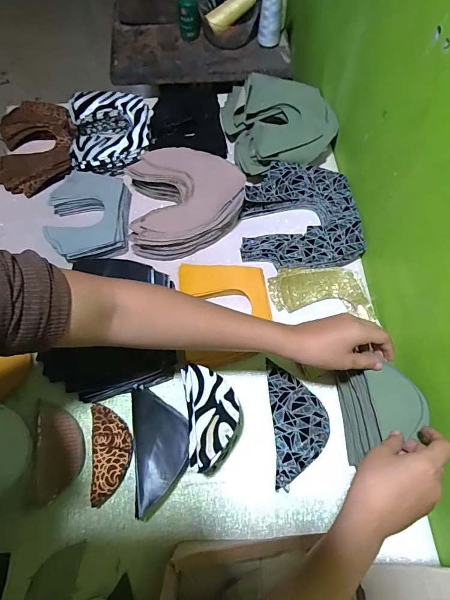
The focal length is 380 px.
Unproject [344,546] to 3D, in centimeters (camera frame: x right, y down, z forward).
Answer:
(9.6, 19.8, 30.5)

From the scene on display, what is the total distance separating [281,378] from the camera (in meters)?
0.510

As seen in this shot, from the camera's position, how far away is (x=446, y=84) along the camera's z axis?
1.242 feet

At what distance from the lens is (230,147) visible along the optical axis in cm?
70.2

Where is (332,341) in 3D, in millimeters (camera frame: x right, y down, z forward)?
(116, 45, 410)

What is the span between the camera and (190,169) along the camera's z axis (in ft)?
2.034

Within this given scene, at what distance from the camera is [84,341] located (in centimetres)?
35.1

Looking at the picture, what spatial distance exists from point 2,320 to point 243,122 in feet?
1.832

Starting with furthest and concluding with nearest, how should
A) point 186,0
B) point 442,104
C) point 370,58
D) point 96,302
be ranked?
point 186,0, point 370,58, point 442,104, point 96,302

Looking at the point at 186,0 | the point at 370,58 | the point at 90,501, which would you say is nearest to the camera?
the point at 90,501

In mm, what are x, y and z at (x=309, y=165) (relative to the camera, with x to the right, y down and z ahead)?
(142, -226, 637)

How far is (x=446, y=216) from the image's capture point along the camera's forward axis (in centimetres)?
39.3

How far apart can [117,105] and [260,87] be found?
0.834ft

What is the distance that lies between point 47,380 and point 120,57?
0.711m

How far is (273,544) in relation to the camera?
364 mm

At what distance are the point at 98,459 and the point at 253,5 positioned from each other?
89.1 cm

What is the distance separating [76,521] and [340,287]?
18.52 inches

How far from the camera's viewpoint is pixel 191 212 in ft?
1.920

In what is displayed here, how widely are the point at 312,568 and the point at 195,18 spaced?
3.128 ft

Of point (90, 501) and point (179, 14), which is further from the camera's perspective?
point (179, 14)

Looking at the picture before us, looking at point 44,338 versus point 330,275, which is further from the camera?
point 330,275

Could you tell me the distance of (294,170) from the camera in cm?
62.9

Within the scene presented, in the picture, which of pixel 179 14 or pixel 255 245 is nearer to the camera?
pixel 255 245
